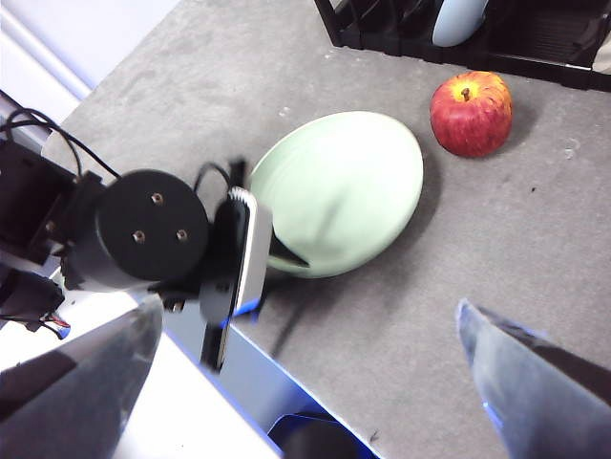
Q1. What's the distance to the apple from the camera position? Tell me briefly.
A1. About 0.370 meters.

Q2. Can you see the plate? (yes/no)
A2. Yes

